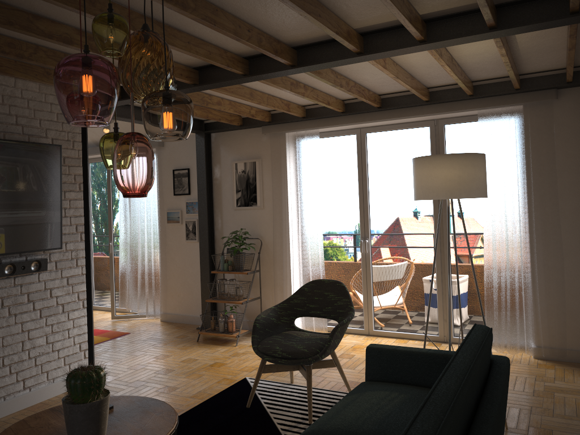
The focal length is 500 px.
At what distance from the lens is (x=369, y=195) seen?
5.43 meters

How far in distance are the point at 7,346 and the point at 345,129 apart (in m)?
3.76

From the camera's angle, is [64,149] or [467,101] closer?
[64,149]

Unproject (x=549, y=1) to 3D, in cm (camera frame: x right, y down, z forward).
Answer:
(138, -104, 268)

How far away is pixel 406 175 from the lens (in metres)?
5.23

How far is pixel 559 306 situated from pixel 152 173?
3896 mm

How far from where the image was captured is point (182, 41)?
2.96m

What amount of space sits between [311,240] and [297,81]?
1.85 metres

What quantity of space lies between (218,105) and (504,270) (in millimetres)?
3046

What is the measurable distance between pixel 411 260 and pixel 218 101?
253cm

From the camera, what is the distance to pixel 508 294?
4480 mm

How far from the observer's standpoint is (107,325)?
6371 millimetres

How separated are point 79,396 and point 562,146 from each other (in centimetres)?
420

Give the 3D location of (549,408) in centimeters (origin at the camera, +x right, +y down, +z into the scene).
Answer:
(175, 143, 339)

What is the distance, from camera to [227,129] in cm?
587

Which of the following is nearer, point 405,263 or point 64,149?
point 64,149

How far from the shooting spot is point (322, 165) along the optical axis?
224 inches

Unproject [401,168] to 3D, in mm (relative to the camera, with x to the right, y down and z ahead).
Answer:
(1172, -290, 5258)

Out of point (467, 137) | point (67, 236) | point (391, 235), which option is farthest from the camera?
point (391, 235)

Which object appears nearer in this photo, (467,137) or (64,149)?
(64,149)

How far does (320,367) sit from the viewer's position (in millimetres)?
3693

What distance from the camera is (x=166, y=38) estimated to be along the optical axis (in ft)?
9.33

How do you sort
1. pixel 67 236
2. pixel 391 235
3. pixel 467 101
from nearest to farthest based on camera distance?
pixel 67 236 < pixel 467 101 < pixel 391 235
